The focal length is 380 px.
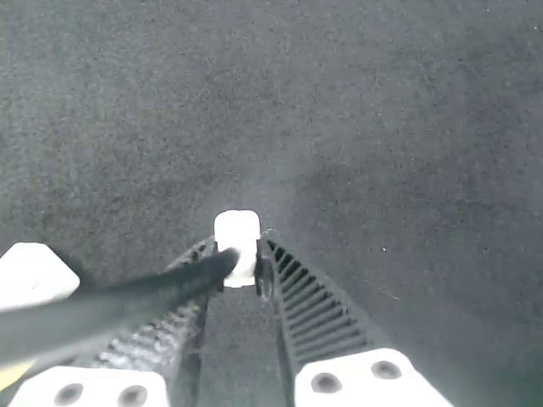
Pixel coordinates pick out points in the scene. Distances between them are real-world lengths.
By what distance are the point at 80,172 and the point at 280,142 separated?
102 mm

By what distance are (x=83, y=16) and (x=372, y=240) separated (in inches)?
7.59

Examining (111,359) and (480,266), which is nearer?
(111,359)

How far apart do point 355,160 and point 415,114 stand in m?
0.04

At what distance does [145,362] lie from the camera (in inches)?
3.11

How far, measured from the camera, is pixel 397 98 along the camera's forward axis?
18.9 cm

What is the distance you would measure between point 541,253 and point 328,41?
0.14 meters

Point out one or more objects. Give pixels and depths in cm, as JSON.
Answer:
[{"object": "small white plug", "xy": [236, 230], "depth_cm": 12.5}]

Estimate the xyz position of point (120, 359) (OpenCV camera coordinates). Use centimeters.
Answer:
(-3.0, 3.3, 7.9)

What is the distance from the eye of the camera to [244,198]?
187 mm

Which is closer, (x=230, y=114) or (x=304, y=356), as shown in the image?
(x=304, y=356)

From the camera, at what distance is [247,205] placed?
18.7cm

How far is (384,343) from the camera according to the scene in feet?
0.28

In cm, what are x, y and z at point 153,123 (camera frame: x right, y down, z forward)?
(-5.7, -3.8, 19.7)

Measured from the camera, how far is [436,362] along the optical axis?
6.68 inches

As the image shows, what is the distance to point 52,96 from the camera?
0.20 metres

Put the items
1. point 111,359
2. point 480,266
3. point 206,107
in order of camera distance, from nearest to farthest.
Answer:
point 111,359, point 480,266, point 206,107

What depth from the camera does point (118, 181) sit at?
0.19m
